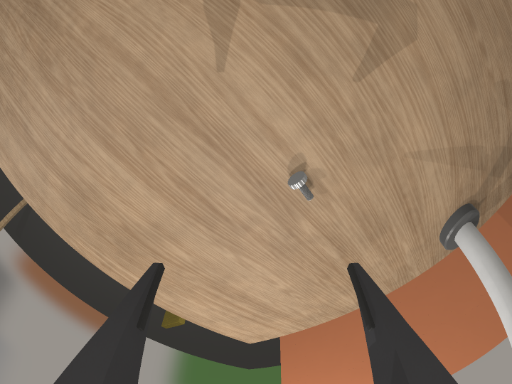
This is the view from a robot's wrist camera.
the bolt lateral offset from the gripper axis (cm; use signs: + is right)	4
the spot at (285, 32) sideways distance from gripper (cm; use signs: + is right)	2
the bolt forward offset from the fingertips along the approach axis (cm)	10
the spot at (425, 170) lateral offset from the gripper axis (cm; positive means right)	20
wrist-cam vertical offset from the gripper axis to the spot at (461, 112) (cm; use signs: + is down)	-8
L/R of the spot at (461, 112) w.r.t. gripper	right
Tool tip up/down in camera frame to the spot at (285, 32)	up
